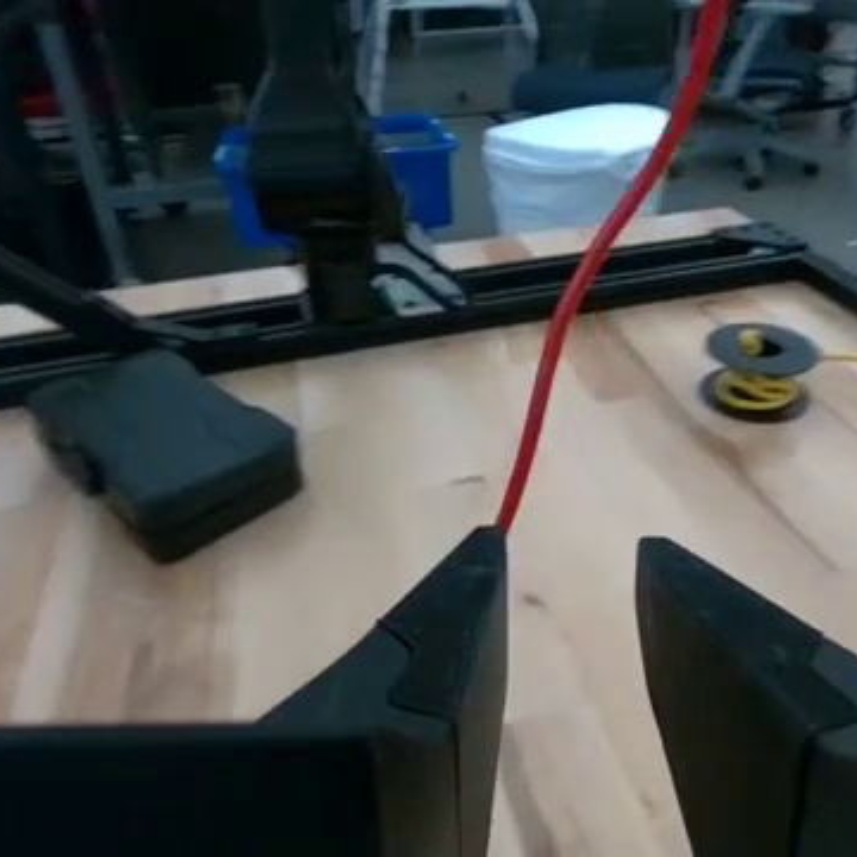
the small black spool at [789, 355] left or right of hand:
right
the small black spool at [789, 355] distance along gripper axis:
0.355m
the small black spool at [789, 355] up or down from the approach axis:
down
